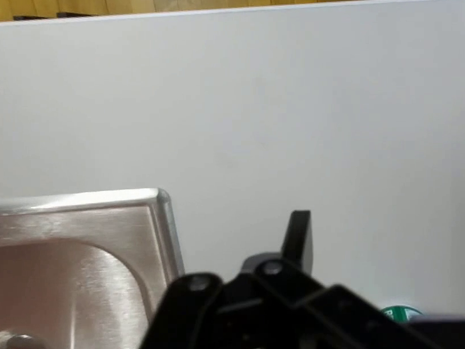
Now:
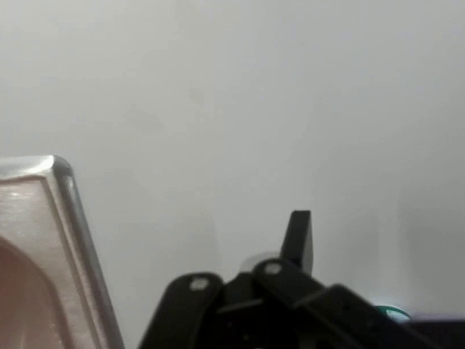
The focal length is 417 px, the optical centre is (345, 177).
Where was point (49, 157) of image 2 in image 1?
[154, 189]
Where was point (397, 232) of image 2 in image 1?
[416, 246]
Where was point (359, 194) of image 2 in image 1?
[386, 216]
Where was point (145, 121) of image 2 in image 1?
[227, 162]
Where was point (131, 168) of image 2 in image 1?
[213, 197]
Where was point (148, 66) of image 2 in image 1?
[231, 121]
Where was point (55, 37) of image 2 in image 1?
[165, 102]
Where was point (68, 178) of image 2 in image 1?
[166, 204]
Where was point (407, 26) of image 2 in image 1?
[425, 92]
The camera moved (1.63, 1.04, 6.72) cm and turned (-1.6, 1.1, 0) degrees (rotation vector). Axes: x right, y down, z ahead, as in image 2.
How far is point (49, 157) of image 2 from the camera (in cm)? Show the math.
In image 1: (154, 189)
Lens distortion: small
Without the rotation = (154, 189) rotated by (1.6, -1.1, 0) degrees = (144, 177)
Shift in x = 144 - 49 = 95 px
Pixels from centre = 144 - 345 = -201 px
Depth = (focal length * move right - pixels from centre * move ahead) / shift = (417 * 1.63 - (-201) * 6.72) / 95 = (679.71 - (-1350.72)) / 95 = 2030.43 / 95 = 21.4 cm
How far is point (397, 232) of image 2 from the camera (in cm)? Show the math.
In image 1: (416, 246)
Lens distortion: small
Without the rotation = (416, 246) rotated by (1.6, -1.1, 0) degrees = (408, 234)
Shift in x = 408 - 397 = 11 px
Pixels from centre = 408 - 345 = 63 px
Depth = (focal length * move right - pixels from centre * move ahead) / shift = (417 * 1.63 - 63 * 6.72) / 11 = (679.71 - 423.36) / 11 = 256.35 / 11 = 23.3 cm
